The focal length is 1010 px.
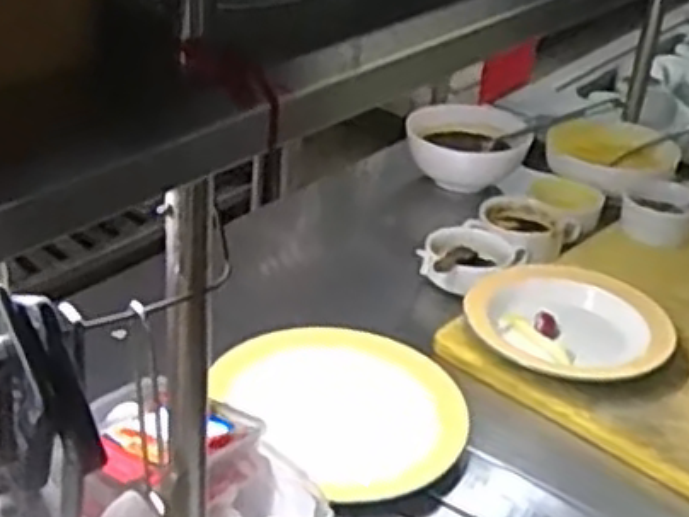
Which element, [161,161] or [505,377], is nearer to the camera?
[161,161]

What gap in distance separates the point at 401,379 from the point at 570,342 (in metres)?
0.232

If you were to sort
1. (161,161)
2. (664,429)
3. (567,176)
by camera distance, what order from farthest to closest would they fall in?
(567,176) > (664,429) > (161,161)

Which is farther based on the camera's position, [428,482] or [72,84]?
[428,482]

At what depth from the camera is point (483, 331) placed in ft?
3.660

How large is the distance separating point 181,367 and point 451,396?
1.459ft

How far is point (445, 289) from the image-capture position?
1.189 metres

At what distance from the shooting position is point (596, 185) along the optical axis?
1349 mm

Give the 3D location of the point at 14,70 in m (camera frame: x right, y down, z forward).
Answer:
(-0.151, -0.086, 0.445)

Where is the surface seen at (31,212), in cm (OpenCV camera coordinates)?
(-12.5, -1.8, 39.1)

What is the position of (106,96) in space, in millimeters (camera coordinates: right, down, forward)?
(-114, -78, 474)

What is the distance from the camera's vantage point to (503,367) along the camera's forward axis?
42.63 inches

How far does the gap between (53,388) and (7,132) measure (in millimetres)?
127

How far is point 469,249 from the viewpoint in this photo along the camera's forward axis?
1230 millimetres

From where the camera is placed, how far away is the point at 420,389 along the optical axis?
96.0cm

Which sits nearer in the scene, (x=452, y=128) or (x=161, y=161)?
(x=161, y=161)

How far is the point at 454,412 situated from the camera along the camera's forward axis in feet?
3.179

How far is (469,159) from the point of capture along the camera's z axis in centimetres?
144.0

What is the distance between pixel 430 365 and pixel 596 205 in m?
0.450

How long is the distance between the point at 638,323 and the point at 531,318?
0.105 metres

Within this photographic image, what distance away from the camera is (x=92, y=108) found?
47.2cm

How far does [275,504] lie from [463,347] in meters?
0.326

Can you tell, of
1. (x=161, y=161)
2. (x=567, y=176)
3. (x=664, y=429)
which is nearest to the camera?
(x=161, y=161)
